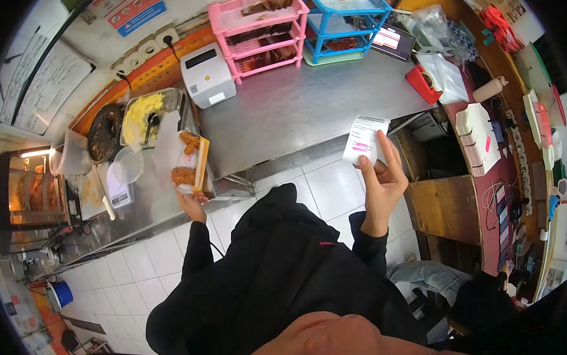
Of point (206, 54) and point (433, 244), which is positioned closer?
point (206, 54)

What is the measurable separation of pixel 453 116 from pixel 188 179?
1.28 m

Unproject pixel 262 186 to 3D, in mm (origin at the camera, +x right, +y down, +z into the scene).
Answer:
(-159, 70, 1513)

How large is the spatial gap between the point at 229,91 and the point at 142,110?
39.6 centimetres

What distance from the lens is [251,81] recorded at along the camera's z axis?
809 mm

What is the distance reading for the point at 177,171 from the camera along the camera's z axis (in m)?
0.58

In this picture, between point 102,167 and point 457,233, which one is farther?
point 457,233

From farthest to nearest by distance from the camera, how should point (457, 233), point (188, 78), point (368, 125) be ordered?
1. point (457, 233)
2. point (188, 78)
3. point (368, 125)

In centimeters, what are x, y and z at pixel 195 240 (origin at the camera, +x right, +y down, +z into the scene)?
(-25.0, 17.5, 49.9)

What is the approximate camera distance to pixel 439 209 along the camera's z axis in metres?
1.02

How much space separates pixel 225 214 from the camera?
1.44m

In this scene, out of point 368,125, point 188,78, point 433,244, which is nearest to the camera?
point 368,125

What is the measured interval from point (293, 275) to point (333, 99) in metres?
0.74

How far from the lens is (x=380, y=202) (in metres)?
0.27

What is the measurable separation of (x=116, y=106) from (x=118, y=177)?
34.3cm

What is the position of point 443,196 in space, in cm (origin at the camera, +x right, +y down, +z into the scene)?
(102.8, 11.4, 96.3)

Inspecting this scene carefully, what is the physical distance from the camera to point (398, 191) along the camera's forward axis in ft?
0.86

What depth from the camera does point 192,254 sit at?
0.47 metres

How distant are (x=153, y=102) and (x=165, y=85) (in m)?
0.20

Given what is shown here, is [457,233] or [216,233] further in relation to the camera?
[216,233]

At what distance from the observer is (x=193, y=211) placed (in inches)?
21.16

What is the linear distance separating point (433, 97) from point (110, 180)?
5.220ft

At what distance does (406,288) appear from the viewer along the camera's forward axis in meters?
1.48
